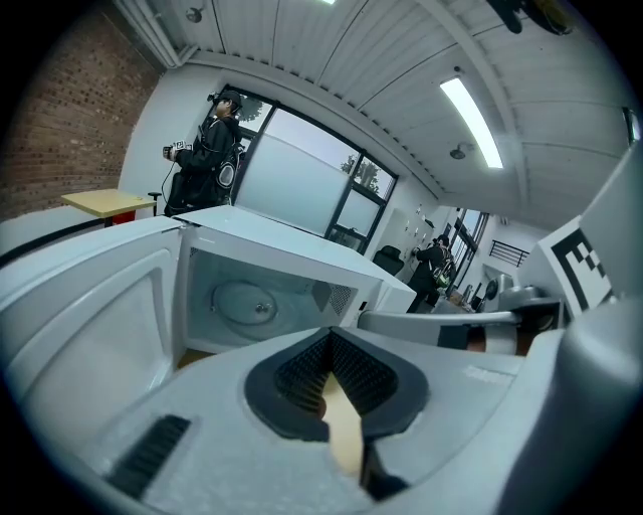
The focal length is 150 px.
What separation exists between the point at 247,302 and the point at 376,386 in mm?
359

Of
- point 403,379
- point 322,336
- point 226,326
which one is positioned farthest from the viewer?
point 226,326

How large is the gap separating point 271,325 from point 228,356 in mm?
284

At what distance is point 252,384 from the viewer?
0.152 ft

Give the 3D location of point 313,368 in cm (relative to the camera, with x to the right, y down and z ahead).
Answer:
(-0.7, 7.3, 8.3)

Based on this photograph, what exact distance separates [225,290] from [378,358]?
0.394 meters

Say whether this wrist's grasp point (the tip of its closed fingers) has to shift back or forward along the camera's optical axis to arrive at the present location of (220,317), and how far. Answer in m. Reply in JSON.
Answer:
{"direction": "forward", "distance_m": 0.157}

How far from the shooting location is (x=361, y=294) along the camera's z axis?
0.882 feet

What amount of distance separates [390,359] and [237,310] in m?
0.344

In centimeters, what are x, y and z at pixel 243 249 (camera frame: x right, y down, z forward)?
(-10.3, -0.6, 18.0)

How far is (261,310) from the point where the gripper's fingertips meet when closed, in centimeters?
29.5

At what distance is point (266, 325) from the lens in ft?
1.014

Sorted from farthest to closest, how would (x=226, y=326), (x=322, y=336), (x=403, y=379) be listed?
(x=226, y=326) > (x=322, y=336) > (x=403, y=379)

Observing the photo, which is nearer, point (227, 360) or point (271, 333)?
point (227, 360)

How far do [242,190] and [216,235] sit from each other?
231.7cm

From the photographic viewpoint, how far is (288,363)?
0.065 m

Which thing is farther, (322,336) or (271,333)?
(271,333)

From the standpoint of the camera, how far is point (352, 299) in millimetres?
274

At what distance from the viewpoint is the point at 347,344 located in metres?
0.086

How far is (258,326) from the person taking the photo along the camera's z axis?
297 millimetres

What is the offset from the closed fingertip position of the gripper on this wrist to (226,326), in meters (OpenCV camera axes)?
(-0.205, 0.092, 0.147)

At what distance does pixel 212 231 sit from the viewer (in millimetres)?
160

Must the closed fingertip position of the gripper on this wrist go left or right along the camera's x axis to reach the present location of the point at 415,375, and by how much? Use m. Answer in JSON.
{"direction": "right", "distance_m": 0.030}

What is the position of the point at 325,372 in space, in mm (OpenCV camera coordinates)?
(0, 87, 95)

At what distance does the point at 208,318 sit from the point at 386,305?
0.352 m

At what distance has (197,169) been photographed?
2.255ft

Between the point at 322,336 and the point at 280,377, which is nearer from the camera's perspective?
the point at 280,377
